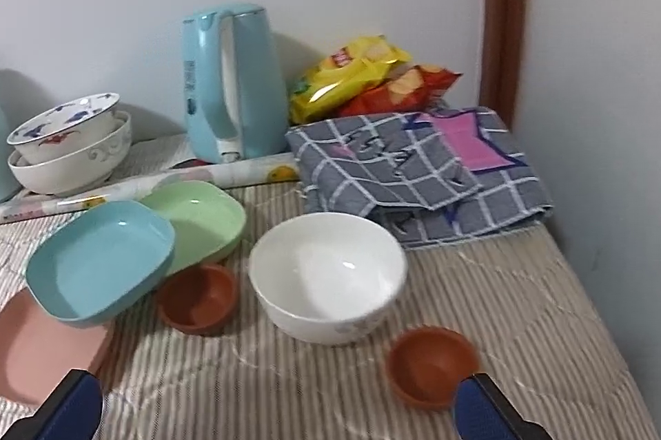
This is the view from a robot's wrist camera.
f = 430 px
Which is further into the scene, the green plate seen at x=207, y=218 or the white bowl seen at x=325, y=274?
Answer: the green plate
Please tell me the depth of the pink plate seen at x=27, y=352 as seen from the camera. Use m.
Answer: around 0.353m
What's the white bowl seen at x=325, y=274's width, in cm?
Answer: around 11.8cm
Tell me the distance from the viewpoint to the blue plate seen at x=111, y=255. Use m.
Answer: around 0.390m
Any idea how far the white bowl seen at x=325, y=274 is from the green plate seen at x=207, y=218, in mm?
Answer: around 171mm
